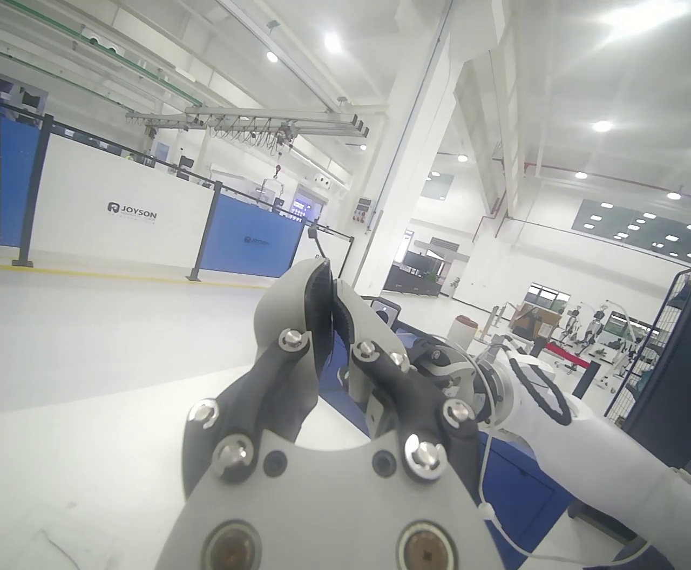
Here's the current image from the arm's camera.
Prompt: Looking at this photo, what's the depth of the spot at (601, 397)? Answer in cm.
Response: 454.8 centimeters

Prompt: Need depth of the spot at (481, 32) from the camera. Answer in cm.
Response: 385.3 centimeters

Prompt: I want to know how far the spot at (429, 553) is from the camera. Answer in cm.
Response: 4.6 centimeters

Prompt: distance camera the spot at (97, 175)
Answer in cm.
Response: 212.0 centimeters

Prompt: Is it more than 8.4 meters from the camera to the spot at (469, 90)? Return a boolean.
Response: False

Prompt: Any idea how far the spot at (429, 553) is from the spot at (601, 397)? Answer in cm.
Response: 709.0 centimeters

